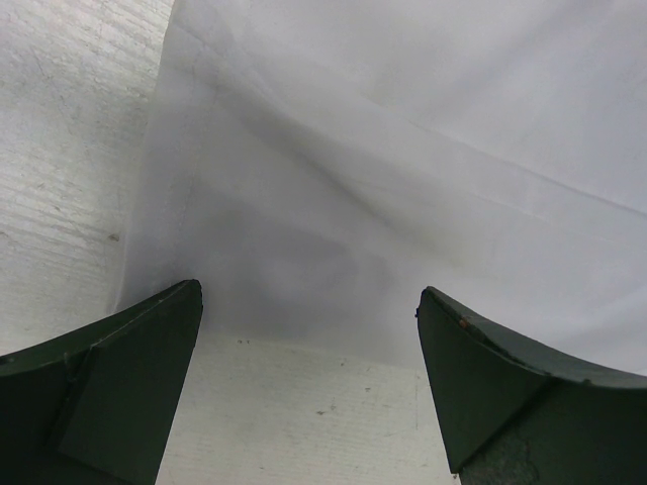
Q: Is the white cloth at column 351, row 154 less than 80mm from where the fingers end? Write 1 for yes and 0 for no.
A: 1
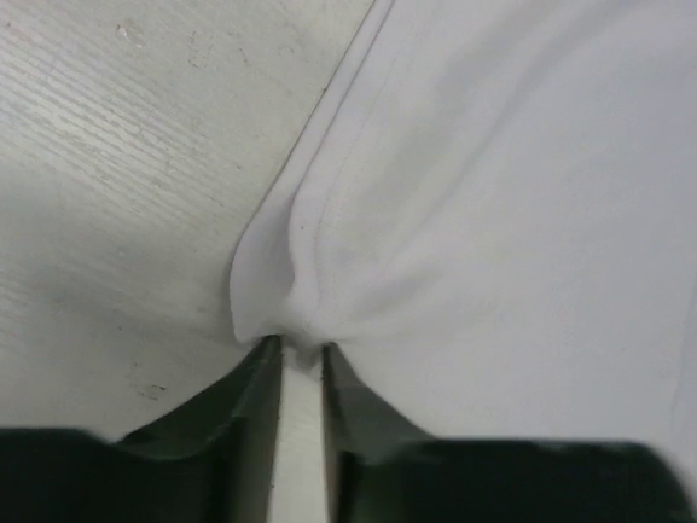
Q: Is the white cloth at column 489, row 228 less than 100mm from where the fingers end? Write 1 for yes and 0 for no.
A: 0
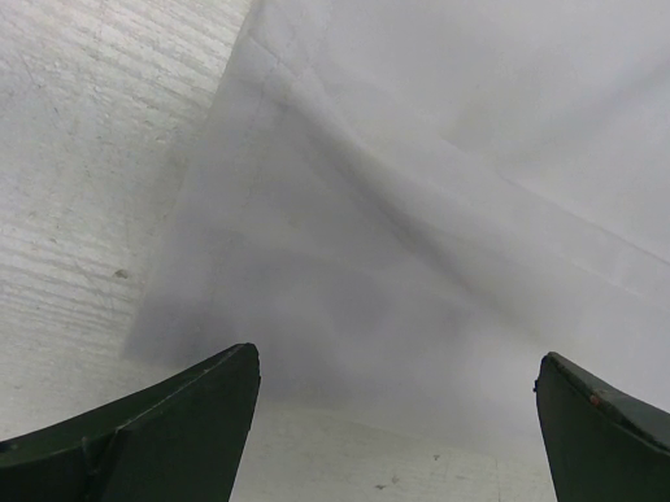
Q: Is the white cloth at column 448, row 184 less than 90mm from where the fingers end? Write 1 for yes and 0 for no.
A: 1
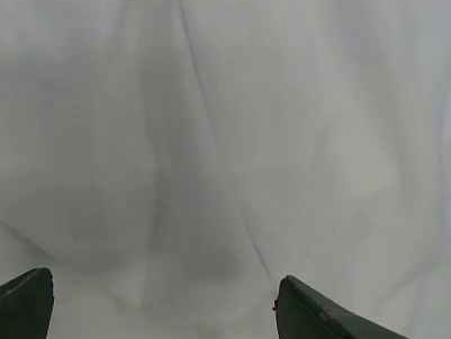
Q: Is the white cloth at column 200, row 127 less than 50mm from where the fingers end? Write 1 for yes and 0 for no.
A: 0
